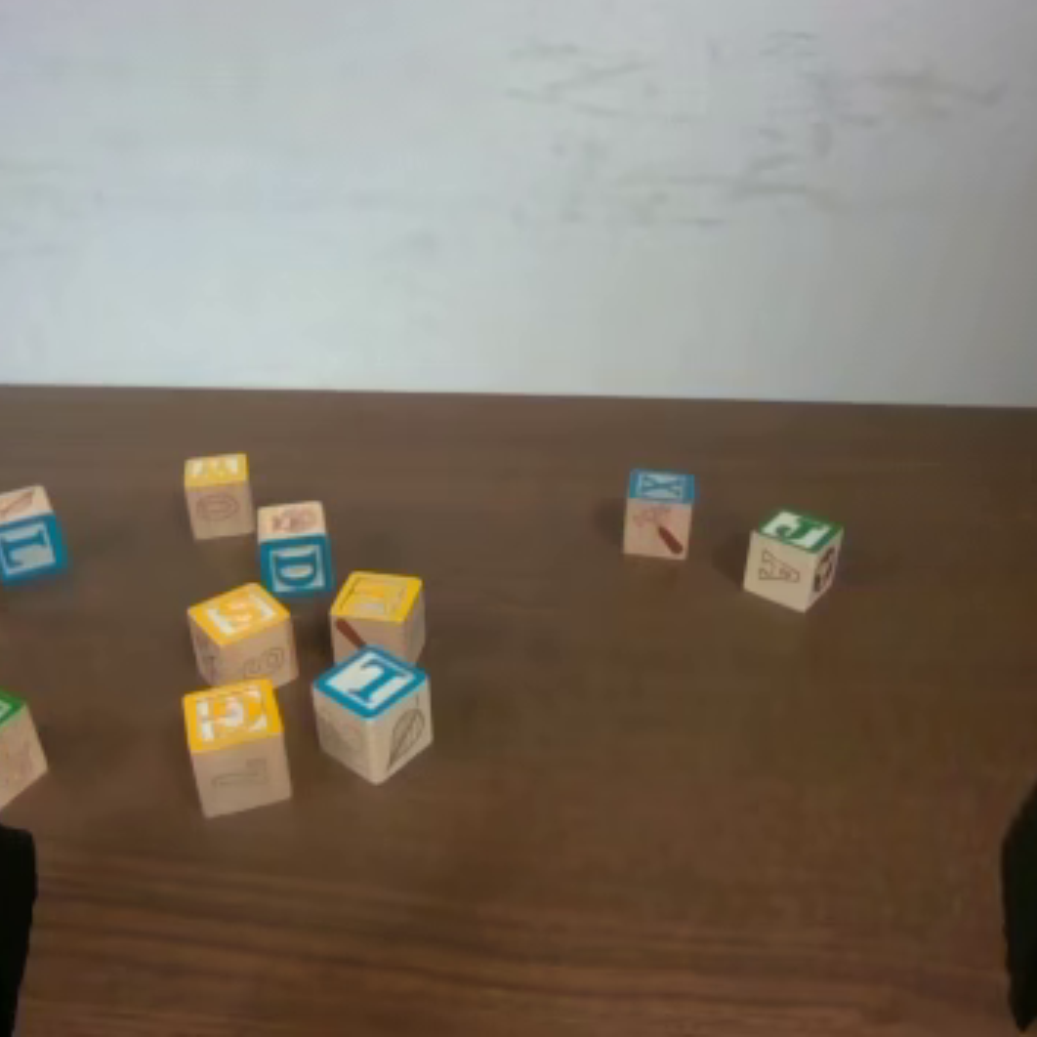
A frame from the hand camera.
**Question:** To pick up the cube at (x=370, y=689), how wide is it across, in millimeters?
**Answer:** About 45 millimeters across.

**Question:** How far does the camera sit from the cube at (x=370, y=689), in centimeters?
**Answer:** I'd say 32.7 centimeters.

